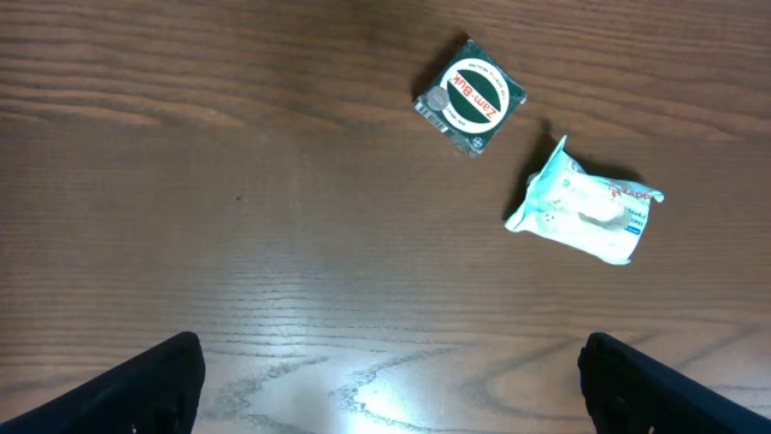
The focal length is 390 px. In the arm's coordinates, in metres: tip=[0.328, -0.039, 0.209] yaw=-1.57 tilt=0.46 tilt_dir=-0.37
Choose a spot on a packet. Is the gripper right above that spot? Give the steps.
Packet: at (584, 210)
Where the gripper would land: (337, 252)
Gap right in the image ≈ 0.190 m
Gap up in the image ≈ 0.036 m
Image right, in the arm's axes = (cos(yaw), sin(yaw)) = (cos(-1.57), sin(-1.57)) = (0.001, -1.000)
Image up, in the arm's axes = (-sin(yaw), cos(yaw)) = (1.000, 0.001)
Move = gap right × image right + gap up × image up = 0.190 × (0.001, -1.000) + 0.036 × (1.000, 0.001) = (0.036, -0.190) m
New position = tip + move = (0.328, -0.039) + (0.036, -0.190) = (0.364, -0.229) m
Distance to move = √(0.036² + (-0.190)²) = 0.193 m
Lined up (within 0.02 m)? 0.193 ≥ 0.02, so no
